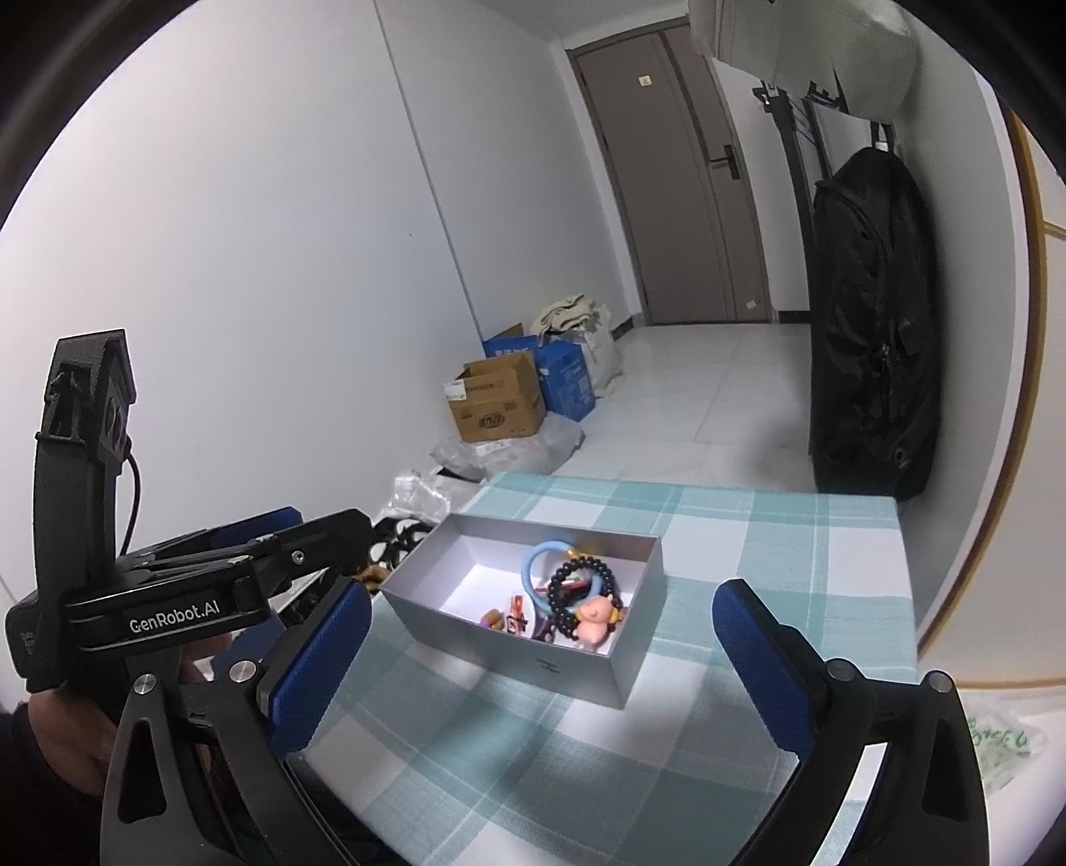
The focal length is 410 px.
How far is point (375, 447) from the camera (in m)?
1.155
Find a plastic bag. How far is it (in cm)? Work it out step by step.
Pixel: (541, 452)
Edges: (447, 468), (584, 434)
Apparent size = √((584 − 447)² + (468 − 434)²) = 141 px
Physical size ≈ 46.2 cm
Distance = focal length × physical size / apparent size = 410 × 46.2 / 141 = 134.3 cm
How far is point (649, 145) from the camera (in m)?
1.830
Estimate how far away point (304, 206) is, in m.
0.825
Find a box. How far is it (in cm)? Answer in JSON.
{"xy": [464, 572], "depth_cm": 35.6}
